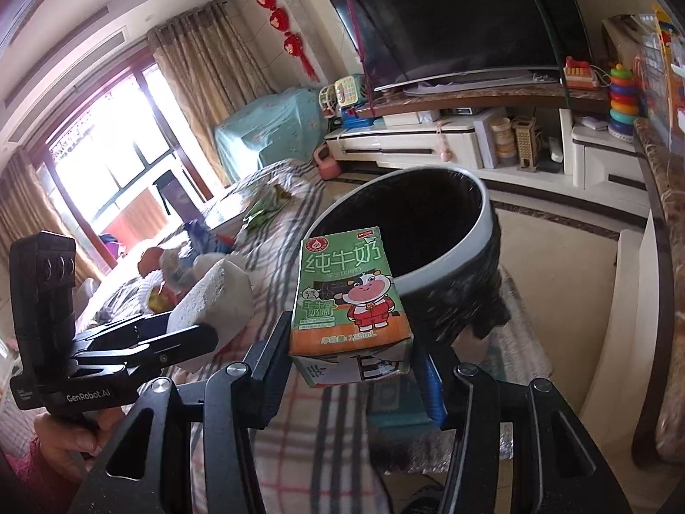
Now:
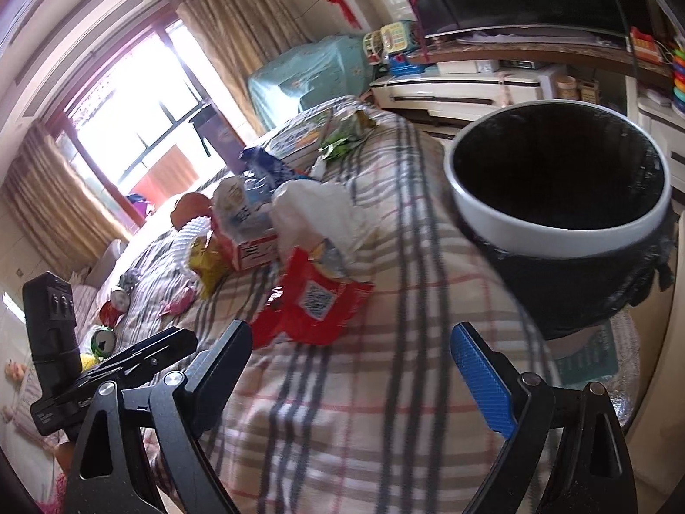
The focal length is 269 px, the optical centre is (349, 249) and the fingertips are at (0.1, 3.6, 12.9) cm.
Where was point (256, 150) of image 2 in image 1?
[193, 224]
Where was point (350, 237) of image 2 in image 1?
[241, 291]
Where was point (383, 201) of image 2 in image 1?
[270, 265]
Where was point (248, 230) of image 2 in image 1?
[183, 284]
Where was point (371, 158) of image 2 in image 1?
[275, 228]
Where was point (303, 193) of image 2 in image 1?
[210, 263]
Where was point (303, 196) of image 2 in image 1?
[209, 265]
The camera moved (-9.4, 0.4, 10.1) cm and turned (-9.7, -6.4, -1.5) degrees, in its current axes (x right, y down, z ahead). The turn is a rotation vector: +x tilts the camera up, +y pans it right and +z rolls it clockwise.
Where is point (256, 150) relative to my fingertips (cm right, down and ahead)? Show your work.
Same point in image 1: (193, 224)
Lens distortion: too large to triangulate
Estimated depth ≈ 28.2 cm
Right of the camera ≈ -10.7 cm
Down from the camera ≈ -11.4 cm
From the fingertips = (right, down, depth) − fingertips = (-10.7, -11.4, 28.2) − (0.1, 3.6, 12.9) = (-10.8, -15.0, 15.3) cm
Between the fingers? no
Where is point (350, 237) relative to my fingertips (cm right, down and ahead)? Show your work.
Same point in image 1: (241, 291)
Lens distortion: too large to triangulate
Estimated depth ≈ 21.3 cm
Right of the camera = (x − centre x) × depth / focal length = (350 − 349) × 21.3 / 269 = 0.1 cm
Down from the camera = (y − centre y) × depth / focal length = (237 − 249) × 21.3 / 269 = -1.0 cm
From the fingertips = (right, down, depth) − fingertips = (0.1, -1.0, 21.3) − (0.1, 3.6, 12.9) = (0.0, -4.6, 8.4) cm
Between the fingers? no
